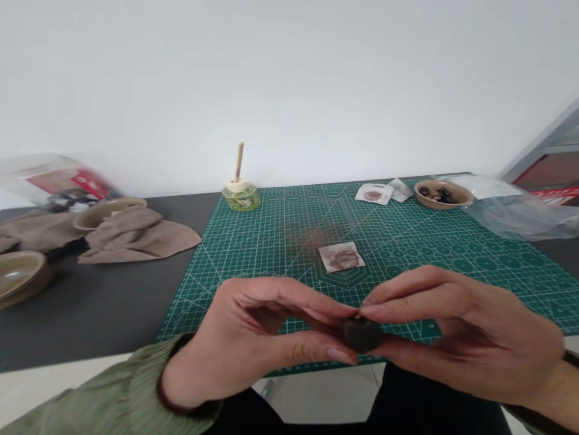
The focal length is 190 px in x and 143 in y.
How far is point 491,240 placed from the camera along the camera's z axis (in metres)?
0.295

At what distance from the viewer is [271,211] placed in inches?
16.69

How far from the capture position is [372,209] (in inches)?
15.57

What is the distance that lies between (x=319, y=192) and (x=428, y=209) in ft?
0.828

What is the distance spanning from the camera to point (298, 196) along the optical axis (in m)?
0.458

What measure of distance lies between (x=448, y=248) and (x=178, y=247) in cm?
47.8

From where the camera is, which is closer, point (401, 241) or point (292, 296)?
point (292, 296)

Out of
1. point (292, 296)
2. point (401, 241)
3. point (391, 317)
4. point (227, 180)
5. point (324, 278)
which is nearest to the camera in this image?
point (391, 317)

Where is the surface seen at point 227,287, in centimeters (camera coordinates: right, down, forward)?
(-4.5, 6.8, 14.7)

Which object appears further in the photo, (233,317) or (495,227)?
(495,227)

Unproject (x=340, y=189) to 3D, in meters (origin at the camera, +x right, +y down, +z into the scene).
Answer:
(0.131, -0.093, 0.465)

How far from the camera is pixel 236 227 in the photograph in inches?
15.57

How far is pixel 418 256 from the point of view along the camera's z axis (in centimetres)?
28.9

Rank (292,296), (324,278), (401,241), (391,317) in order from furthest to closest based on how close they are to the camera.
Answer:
1. (401,241)
2. (324,278)
3. (292,296)
4. (391,317)

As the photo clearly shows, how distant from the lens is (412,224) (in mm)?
347

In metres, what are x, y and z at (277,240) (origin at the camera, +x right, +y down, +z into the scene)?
(-0.021, 0.057, 0.355)

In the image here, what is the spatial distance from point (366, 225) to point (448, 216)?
0.593ft

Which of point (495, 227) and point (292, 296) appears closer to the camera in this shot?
point (292, 296)

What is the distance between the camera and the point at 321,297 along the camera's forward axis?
0.115 meters

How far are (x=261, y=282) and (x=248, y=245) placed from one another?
224mm

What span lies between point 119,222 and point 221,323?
352mm

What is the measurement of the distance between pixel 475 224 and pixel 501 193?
11.2 centimetres

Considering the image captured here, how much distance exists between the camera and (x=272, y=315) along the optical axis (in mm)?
165
